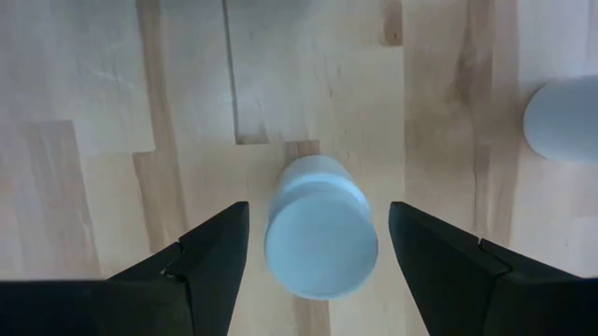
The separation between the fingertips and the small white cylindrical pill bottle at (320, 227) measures 18 millimetres.
